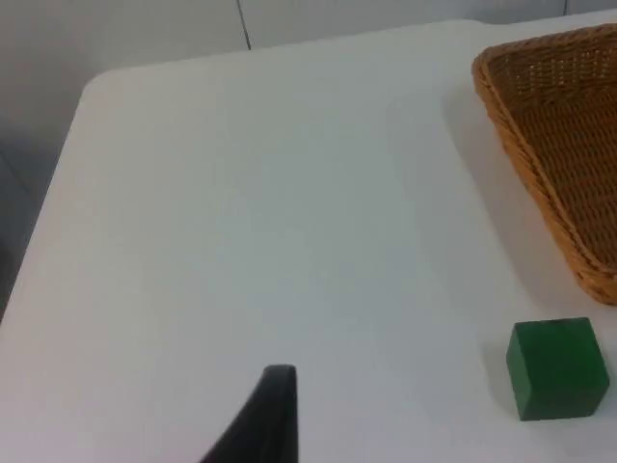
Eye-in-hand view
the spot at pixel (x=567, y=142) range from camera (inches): 21.9
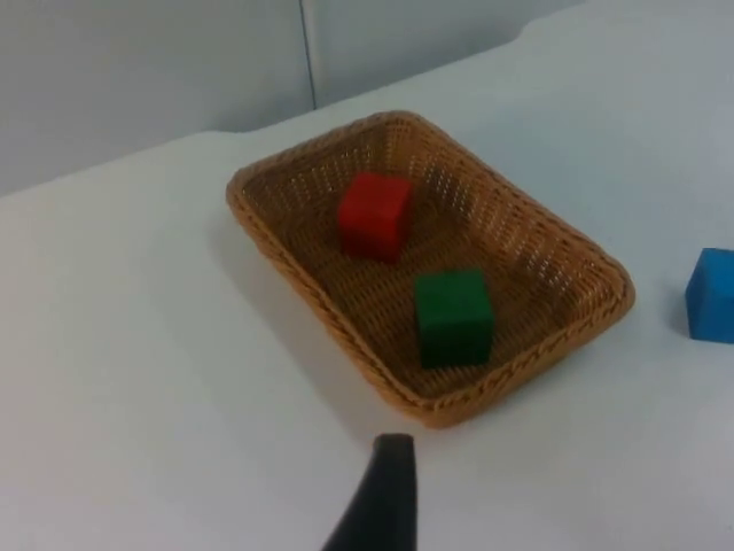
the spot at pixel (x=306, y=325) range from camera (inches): 21.7
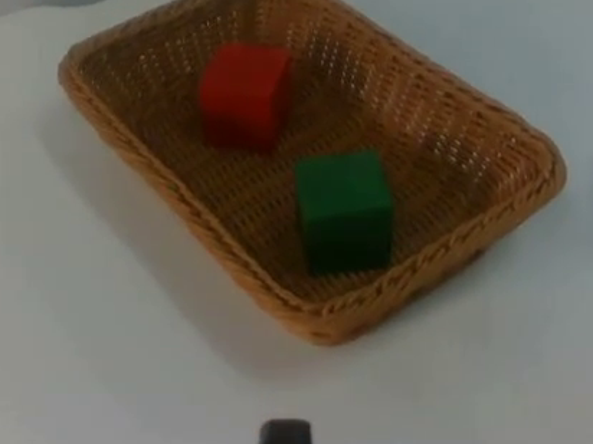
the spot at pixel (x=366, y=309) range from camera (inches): 16.9
